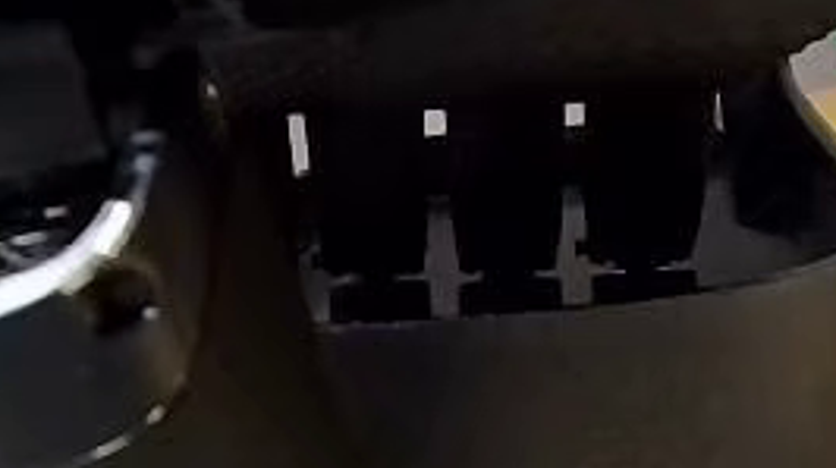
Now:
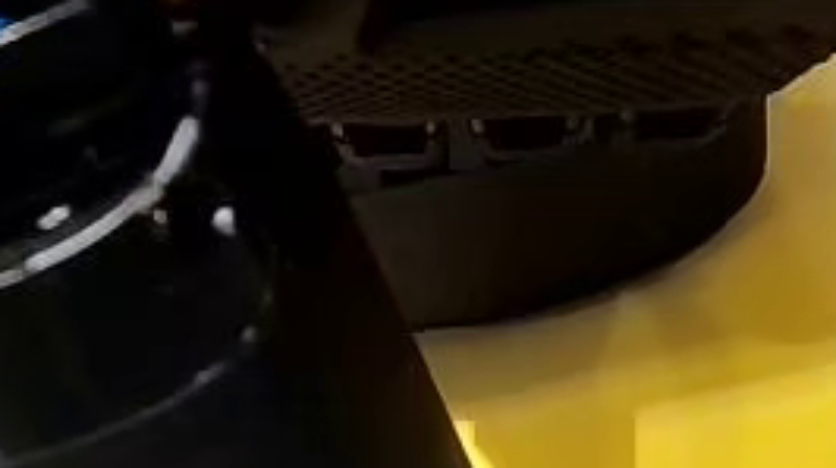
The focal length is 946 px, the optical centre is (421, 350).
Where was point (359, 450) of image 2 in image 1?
on the gripper
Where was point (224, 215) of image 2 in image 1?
on the gripper
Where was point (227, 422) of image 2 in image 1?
on the gripper
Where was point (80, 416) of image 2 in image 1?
on the gripper
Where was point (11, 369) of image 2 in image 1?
on the gripper
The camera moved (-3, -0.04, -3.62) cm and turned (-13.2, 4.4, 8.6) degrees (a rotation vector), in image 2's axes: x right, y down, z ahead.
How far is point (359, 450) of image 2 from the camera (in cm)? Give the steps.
In image 1: it moves with the camera, so can't triangulate
Depth by eye ≈ 6.4 cm
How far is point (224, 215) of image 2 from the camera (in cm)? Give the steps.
In image 1: it moves with the camera, so can't triangulate
Depth by eye ≈ 5.5 cm
